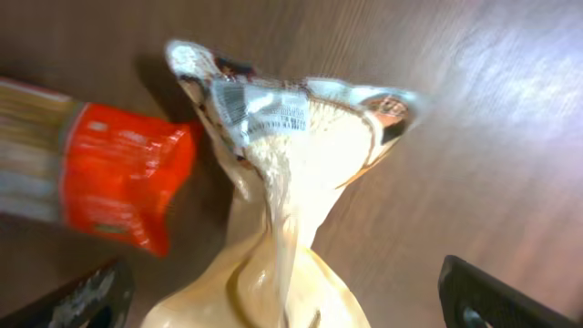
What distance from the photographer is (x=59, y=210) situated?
0.184 m

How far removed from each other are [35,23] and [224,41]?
0.386 feet

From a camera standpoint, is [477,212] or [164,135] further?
[477,212]

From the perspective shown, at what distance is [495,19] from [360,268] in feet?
0.662

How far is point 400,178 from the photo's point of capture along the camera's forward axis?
22.0 centimetres

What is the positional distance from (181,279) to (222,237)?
51 millimetres

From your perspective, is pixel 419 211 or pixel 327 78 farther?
pixel 419 211

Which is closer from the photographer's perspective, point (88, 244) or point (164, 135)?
point (164, 135)

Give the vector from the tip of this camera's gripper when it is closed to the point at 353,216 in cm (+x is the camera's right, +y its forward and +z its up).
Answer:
(5.0, 13.2, -0.6)

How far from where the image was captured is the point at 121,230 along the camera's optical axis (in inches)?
7.50

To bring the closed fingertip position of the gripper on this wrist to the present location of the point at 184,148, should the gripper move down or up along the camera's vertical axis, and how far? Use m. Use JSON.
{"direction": "up", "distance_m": 0.045}

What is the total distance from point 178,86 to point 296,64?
80mm

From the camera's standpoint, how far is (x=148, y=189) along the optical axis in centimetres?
18.4

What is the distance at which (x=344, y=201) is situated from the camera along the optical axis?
0.223 meters

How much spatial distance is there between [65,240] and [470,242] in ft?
1.044

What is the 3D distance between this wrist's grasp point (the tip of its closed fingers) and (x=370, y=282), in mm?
175

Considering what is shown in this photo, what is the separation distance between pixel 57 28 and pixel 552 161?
0.357 m

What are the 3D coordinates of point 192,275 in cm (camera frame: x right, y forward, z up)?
(-7.7, 23.5, -9.0)

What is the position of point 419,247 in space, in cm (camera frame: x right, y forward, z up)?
(10.5, 23.6, -6.8)

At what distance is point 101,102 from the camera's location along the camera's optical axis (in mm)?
198

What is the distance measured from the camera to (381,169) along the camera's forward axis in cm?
21.7

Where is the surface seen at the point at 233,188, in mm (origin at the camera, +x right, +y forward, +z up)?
(-40, 215, -18)

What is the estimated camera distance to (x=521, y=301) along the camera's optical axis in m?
0.064

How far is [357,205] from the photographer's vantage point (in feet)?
0.736

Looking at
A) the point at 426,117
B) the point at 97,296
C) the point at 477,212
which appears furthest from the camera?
the point at 477,212

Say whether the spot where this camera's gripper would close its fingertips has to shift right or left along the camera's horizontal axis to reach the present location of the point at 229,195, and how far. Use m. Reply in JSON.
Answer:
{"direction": "left", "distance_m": 0.044}

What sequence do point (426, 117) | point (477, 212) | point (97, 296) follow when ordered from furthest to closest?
point (477, 212), point (426, 117), point (97, 296)
